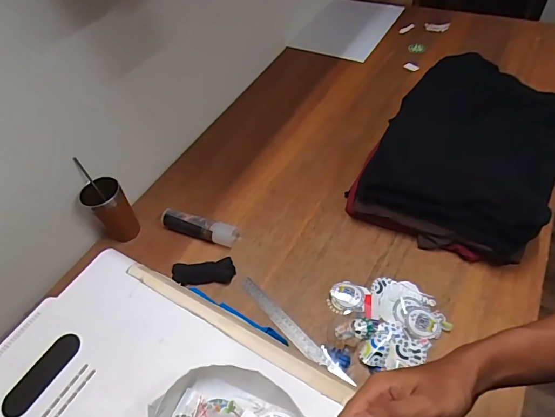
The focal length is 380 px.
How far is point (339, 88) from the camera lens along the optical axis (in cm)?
117.7

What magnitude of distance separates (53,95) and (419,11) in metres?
1.292

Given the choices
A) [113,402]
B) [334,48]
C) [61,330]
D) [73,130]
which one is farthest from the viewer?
[334,48]

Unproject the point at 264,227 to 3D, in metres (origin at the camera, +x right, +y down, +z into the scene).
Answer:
(-0.030, 0.043, 0.862)

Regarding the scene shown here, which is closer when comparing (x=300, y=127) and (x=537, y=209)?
(x=537, y=209)

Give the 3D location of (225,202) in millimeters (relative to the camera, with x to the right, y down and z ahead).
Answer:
(-129, -14, 948)

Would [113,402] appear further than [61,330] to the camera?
No

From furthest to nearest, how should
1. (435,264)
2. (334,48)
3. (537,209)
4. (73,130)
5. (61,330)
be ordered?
1. (334,48)
2. (73,130)
3. (435,264)
4. (537,209)
5. (61,330)

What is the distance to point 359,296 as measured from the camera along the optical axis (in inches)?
29.61

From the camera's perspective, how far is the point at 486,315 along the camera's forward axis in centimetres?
70.7

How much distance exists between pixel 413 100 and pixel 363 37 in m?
0.726

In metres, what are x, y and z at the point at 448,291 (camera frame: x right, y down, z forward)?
(0.332, 0.162, 0.743)

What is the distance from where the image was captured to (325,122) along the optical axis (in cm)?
110.8

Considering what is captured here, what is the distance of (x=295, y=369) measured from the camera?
52.0cm

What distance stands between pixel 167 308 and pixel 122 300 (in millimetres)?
74

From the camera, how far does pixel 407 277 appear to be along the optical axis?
772 mm

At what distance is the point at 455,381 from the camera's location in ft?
1.072

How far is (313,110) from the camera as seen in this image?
113.3cm

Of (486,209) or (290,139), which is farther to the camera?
(290,139)

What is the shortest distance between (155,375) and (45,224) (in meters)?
0.471

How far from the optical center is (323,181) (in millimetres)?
977

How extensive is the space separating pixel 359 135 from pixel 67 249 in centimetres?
79.9

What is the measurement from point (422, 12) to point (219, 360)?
57.49 inches
